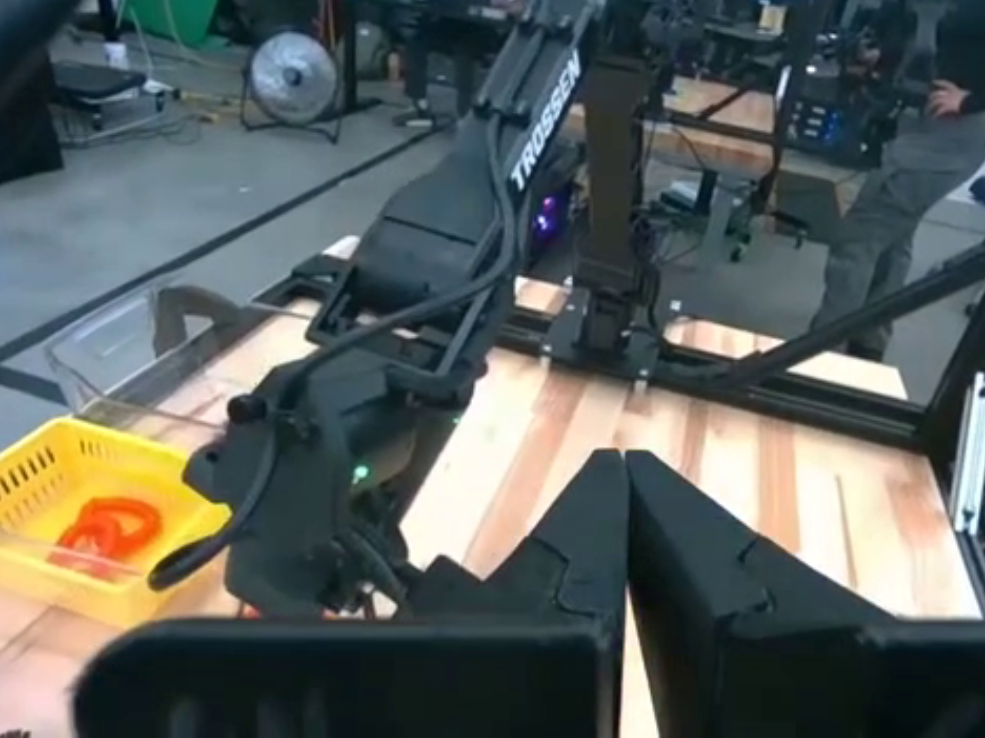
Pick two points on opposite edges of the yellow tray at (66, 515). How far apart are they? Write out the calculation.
True span ≈ 12.4 cm
Endpoints: (40, 599), (96, 425)
Span in pixels = √((96 − 40)² + (599 − 425)²) = 183 px
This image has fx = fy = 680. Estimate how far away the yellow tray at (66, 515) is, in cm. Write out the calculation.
Depth = focal length × true span / span in pixels = 680 × 12.4 / 183 = 46.1 cm
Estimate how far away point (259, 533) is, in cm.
29.2
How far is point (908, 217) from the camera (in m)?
1.957
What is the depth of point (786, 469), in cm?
65.9
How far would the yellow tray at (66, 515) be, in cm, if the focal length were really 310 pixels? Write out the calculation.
Depth = focal length × true span / span in pixels = 310 × 12.4 / 183 = 21.0 cm
